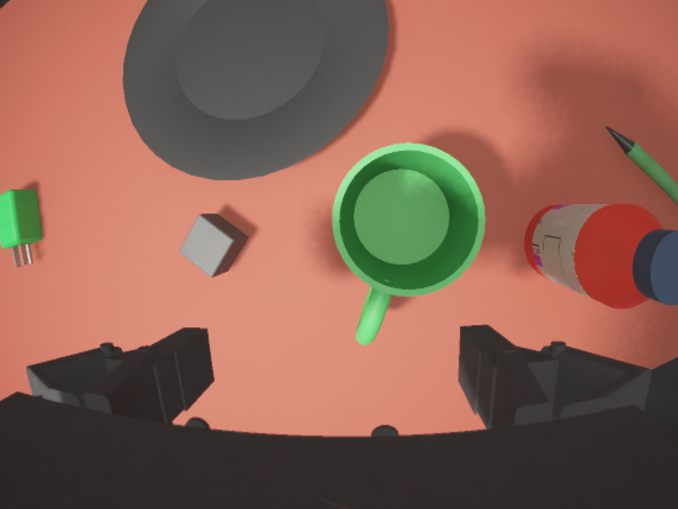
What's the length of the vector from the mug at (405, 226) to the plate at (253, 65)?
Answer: 14.7 centimeters.
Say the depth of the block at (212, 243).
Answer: 22.9 centimeters.
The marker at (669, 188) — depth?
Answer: 20.5 centimeters.
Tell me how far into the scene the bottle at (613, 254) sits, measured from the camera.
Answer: 13.7 centimeters.
